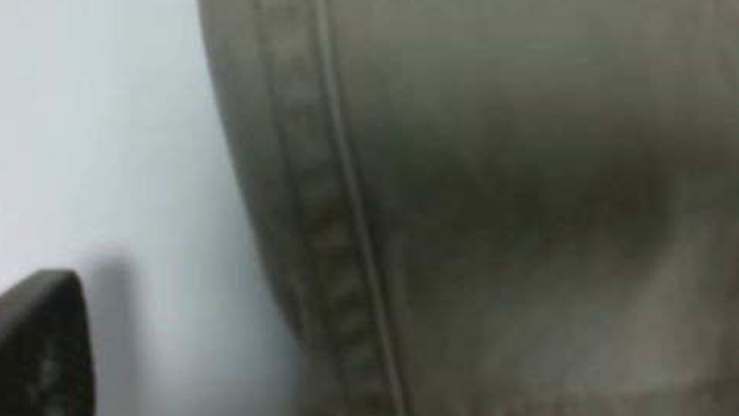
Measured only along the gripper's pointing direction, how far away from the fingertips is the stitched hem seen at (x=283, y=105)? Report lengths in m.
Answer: 0.013 m.
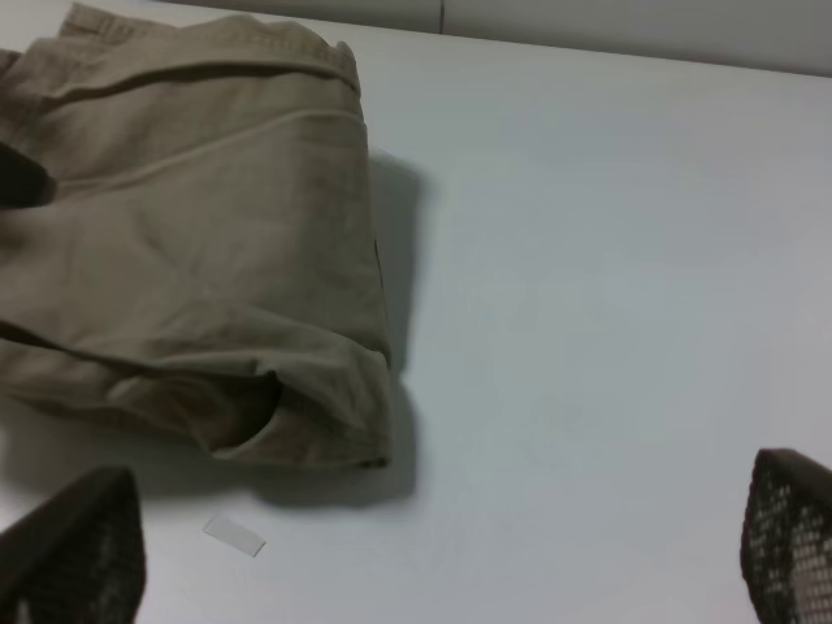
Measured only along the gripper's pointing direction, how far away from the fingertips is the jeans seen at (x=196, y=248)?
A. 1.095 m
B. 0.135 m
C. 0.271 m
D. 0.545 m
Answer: C
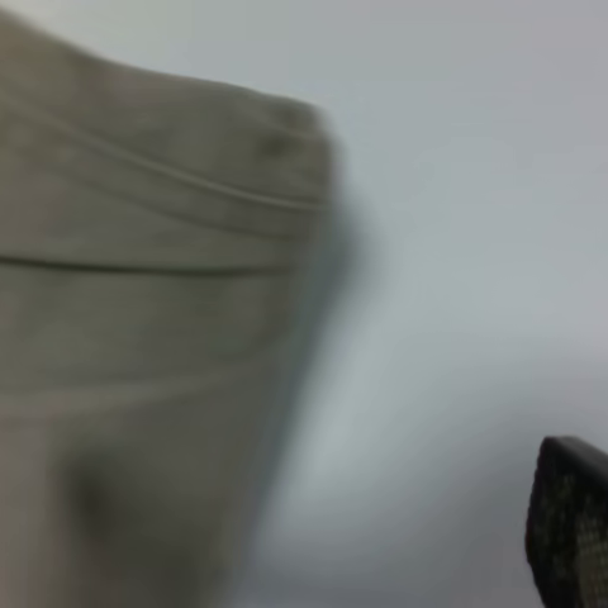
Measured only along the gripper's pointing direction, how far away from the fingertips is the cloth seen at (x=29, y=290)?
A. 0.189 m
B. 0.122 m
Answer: B
